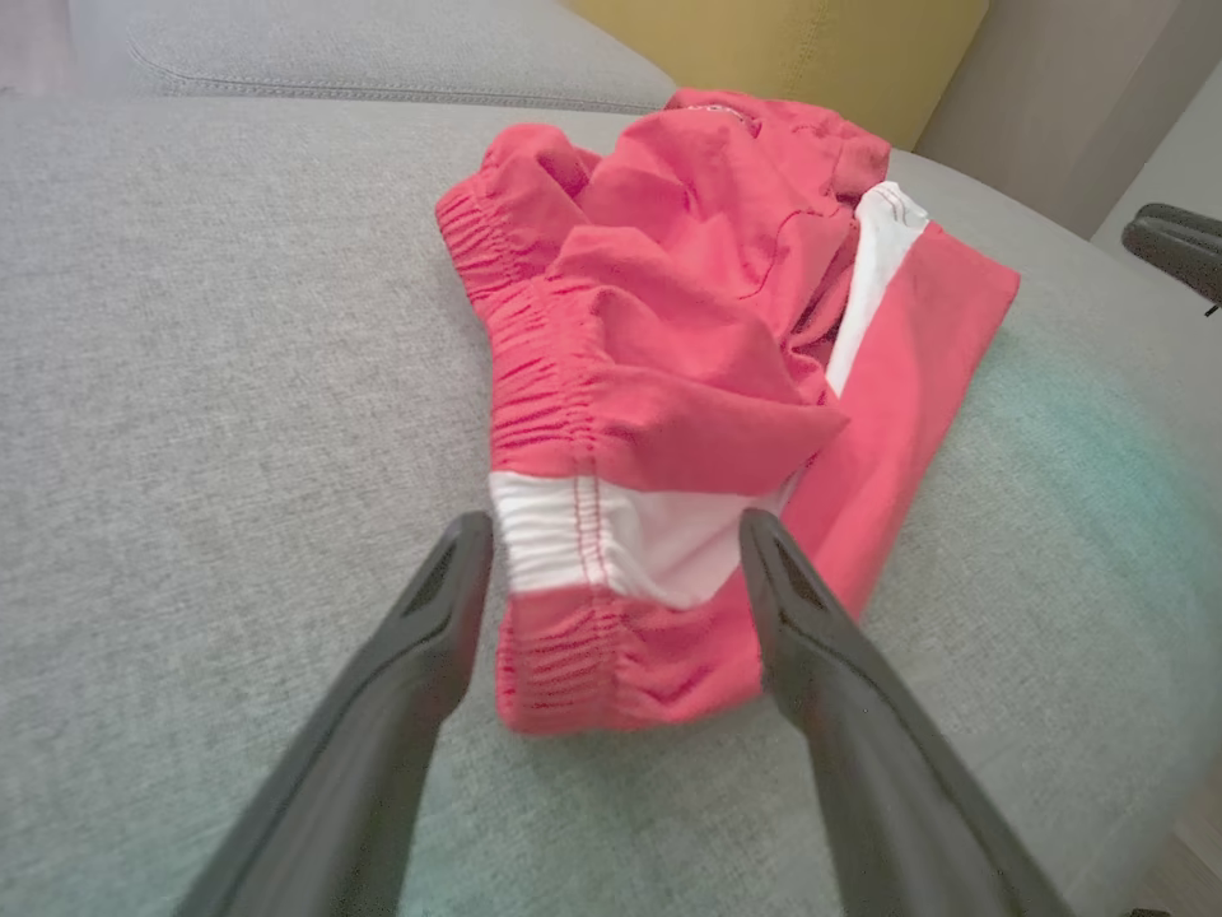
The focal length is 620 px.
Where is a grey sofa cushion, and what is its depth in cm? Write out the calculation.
Position in the image: (481, 52)
Edges: (74, 37), (643, 58)
Apparent span = sqrt((643 - 74)^2 + (58 - 37)^2) = 569 px
Real span ≈ 53.3 cm
Depth = focal length * real span / apparent span = 620 * 53.3 / 569 = 58.1 cm
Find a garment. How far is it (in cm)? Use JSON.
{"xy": [629, 252], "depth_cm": 16.9}
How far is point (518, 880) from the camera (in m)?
0.117
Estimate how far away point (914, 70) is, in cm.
75.0
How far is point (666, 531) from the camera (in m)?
0.140
